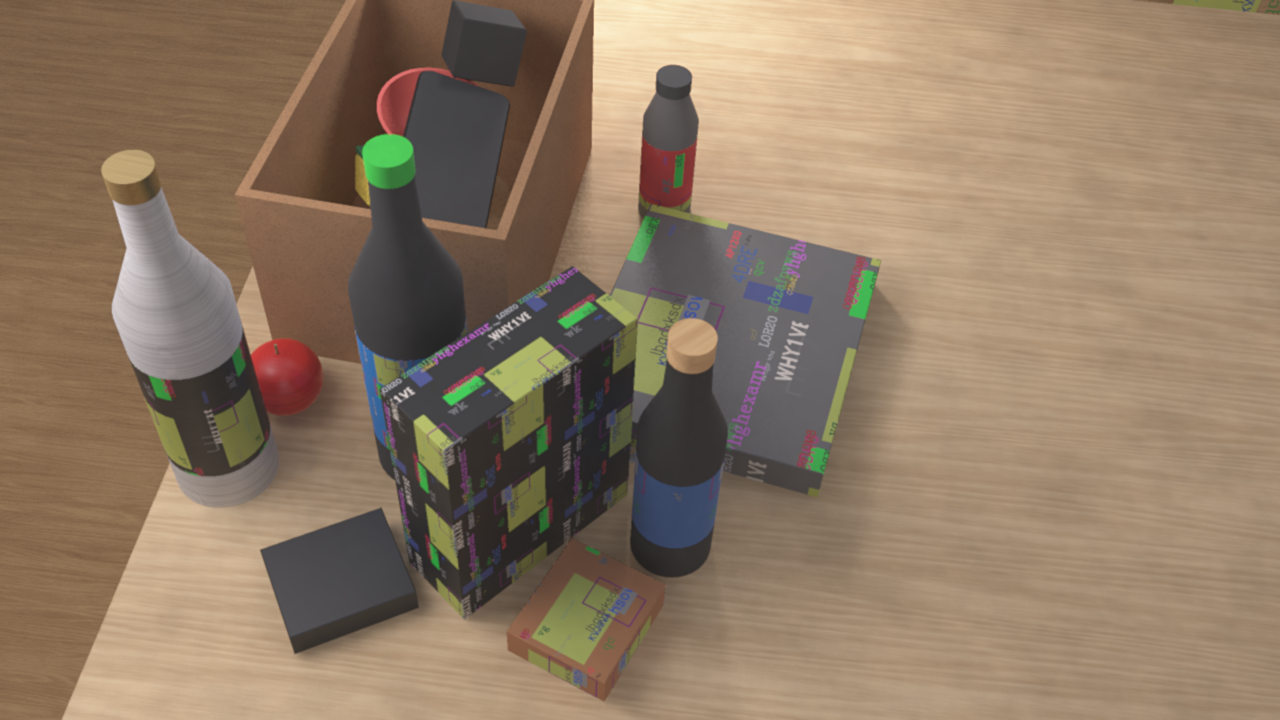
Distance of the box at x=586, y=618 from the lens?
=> 90.9 cm.
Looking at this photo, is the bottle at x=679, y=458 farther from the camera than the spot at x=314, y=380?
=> No.
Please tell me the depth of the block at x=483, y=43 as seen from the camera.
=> 108.0 cm.
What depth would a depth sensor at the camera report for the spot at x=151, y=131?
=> 229.2 cm.
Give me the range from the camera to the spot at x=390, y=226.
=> 82.7 cm.
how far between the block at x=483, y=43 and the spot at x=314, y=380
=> 30.4 cm.
